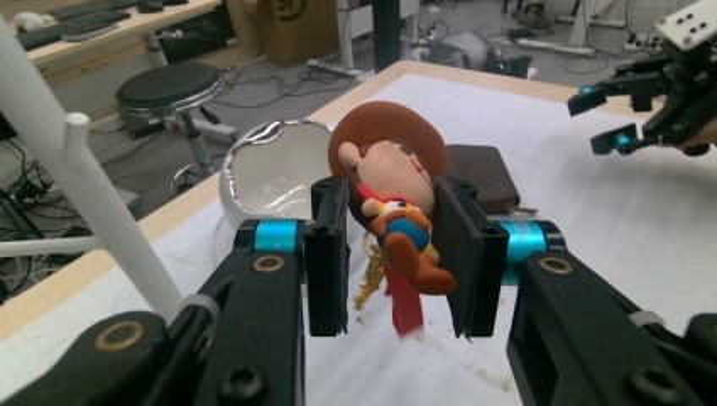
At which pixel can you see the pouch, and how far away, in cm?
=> (482, 173), 40.4 cm
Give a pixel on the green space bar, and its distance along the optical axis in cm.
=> No green space bar in view
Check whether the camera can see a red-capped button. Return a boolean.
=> False
